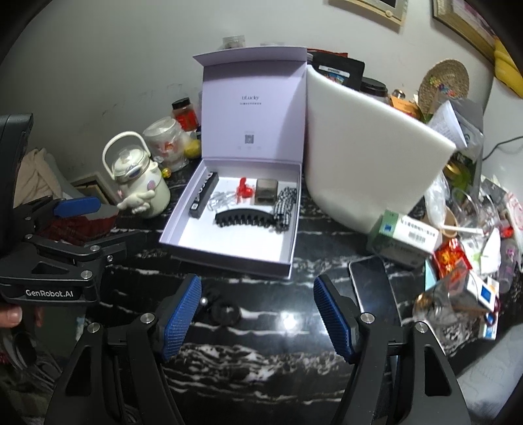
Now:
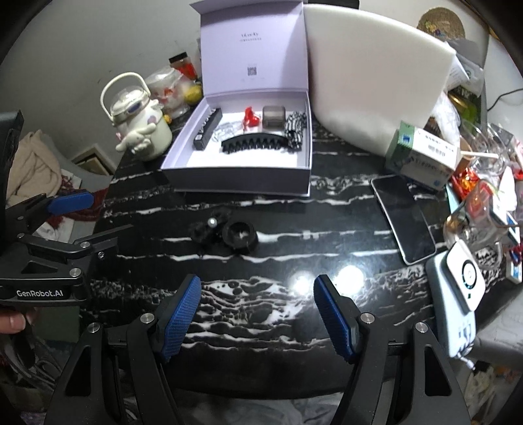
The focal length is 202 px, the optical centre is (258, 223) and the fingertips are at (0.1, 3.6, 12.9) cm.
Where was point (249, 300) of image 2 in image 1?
[232, 363]
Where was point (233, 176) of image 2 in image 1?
[223, 260]
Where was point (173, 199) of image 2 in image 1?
[170, 266]
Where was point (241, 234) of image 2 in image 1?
[227, 309]
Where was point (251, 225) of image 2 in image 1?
[236, 306]
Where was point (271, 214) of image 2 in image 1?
[255, 293]
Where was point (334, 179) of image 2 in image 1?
[314, 262]
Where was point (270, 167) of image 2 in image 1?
[256, 259]
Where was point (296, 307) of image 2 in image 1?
[269, 371]
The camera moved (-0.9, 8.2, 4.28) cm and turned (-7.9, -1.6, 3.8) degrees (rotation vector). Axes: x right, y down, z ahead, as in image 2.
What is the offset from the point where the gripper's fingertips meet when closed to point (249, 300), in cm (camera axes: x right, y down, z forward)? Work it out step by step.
In image 1: (232, 363)
Lens distortion: too large to triangulate
Estimated depth ≈ 23.2 cm
Right of the camera ≈ -1.0 cm
Down from the camera ≈ 9.4 cm
From the fingertips = (right, down, depth) − fingertips = (-1.0, 9.4, 23.2) − (0.1, 3.6, 12.9) = (-1.1, 5.8, 10.3) cm
Is that point where the fingertips would close? no
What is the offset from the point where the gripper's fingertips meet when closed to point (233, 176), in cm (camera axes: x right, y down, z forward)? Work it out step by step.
In image 1: (223, 260)
Lens distortion: small
With the camera's turn undone = (223, 260) rotated by (7.9, 1.6, -3.8) degrees = (231, 234)
Parallax in y = 234 − 176 = 58 px
Pixels from centre = 234 − 223 = 11 px
Depth = (focal length × move down − pixels from centre × move ahead) / parallax = (202 × 8.2 − 11 × 4.28) / 58 = (1656.4 − 47.08) / 58 = 1609.32 / 58 = 27.7 cm
Right of the camera ≈ -3.5 cm
Down from the camera ≈ -6.7 cm
From the fingertips = (right, down, depth) − fingertips = (-3.5, -6.7, 27.7) − (0.1, 3.6, 12.9) = (-3.6, -10.3, 14.8) cm
Is that point where the fingertips would close? no
